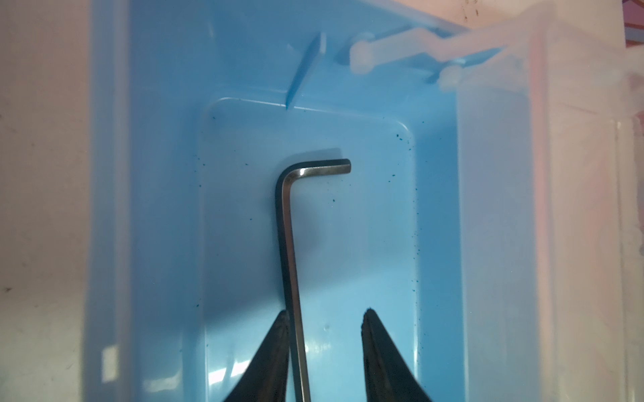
How far across, left or right, is the L-shaped hex key at (290, 243) from the jaws? Reply in plain English. 0.02 m to the left.
fingertips to the L-shaped hex key at (290, 243), forward component along the approach axis only? Reply in plain English. 0.04 m in the pointing direction.
